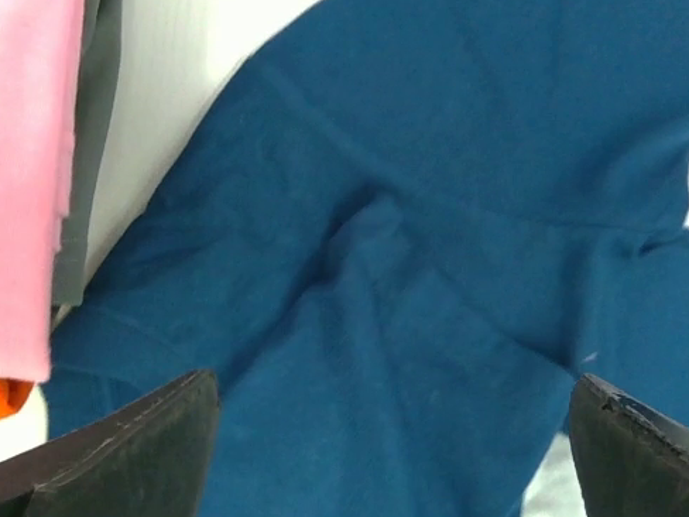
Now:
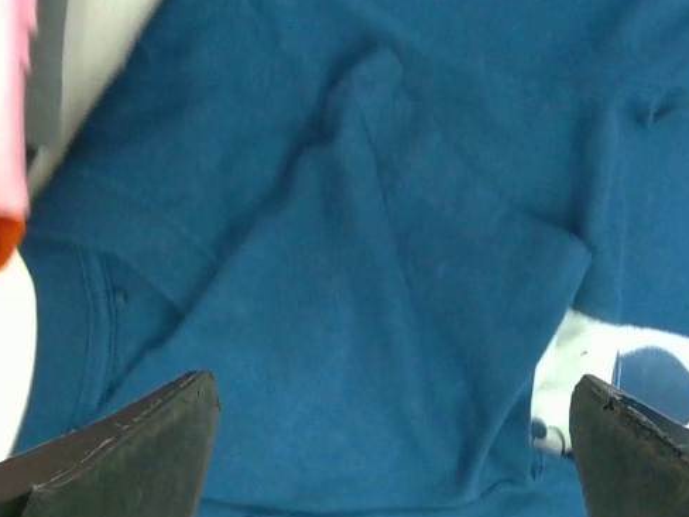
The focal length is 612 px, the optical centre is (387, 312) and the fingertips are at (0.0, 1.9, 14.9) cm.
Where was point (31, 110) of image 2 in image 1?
[57, 278]
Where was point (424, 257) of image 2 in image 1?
[417, 386]
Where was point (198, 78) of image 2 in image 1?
[211, 223]
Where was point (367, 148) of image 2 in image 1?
[365, 284]
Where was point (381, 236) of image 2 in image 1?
[377, 366]
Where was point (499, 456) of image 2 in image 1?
out of view
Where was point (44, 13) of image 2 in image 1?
[76, 190]
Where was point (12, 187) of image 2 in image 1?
[34, 350]
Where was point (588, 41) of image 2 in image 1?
[575, 188]
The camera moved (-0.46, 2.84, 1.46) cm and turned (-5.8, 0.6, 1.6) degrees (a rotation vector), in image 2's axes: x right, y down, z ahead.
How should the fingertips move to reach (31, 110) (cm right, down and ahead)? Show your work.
In image 1: (57, 278)
Lens distortion: small
With the camera's turn undone = (57, 278) rotated by (5.8, -0.6, -1.6) degrees = (44, 224)
Parallax in y = 224 - 110 = 114 px
Pixels from centre = 224 - 312 = -88 px
Depth = (focal length * move down - pixels from centre * move ahead) / parallax = (612 * 2.84 - (-88) * 1.46) / 114 = (1738.08 - (-128.48)) / 114 = 1866.56 / 114 = 16.4 cm
Right of the camera = (x - centre x) * depth / focal length = (31 - 387) * 16.4 / 612 = -9.5 cm
Down from the camera = (y - centre y) * depth / focal length = (110 - 312) * 16.4 / 612 = -5.4 cm
From the fingertips = (right, down, depth) - fingertips = (-9.5, -5.4, 16.4) - (0.0, 1.9, 14.9) = (-9.5, -7.3, 1.5) cm
Between the fingers? no
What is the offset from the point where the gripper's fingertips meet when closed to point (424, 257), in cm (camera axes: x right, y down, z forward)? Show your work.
In image 1: (417, 386)
Lens distortion: small
With the camera's turn undone = (417, 386) rotated by (5.8, -0.6, -1.6) degrees = (412, 323)
Parallax in y = 323 - 257 = 66 px
Pixels from centre = 323 - 312 = 11 px
Depth = (focal length * move down - pixels from centre * move ahead) / parallax = (612 * 2.84 - 11 * 1.46) / 66 = (1738.08 - 16.06) / 66 = 1722.02 / 66 = 26.1 cm
Right of the camera = (x - centre x) * depth / focal length = (424 - 387) * 26.1 / 612 = 1.6 cm
Down from the camera = (y - centre y) * depth / focal length = (257 - 312) * 26.1 / 612 = -2.3 cm
From the fingertips = (right, down, depth) - fingertips = (1.6, -2.3, 26.1) - (0.0, 1.9, 14.9) = (1.6, -4.2, 11.2) cm
Between the fingers? no
